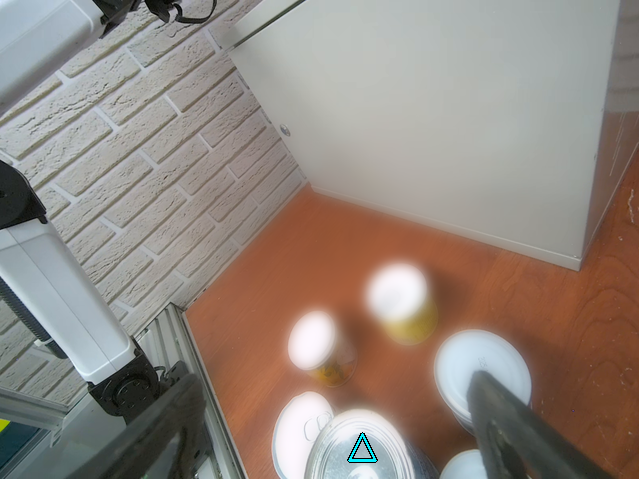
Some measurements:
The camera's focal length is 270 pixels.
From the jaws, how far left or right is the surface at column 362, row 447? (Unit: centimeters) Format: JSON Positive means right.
{"right_cm": 2.2}
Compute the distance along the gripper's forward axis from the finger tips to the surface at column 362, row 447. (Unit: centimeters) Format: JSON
{"answer_cm": 5.1}
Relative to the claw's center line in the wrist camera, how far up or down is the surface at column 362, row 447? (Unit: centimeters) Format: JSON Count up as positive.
{"up_cm": -13.7}
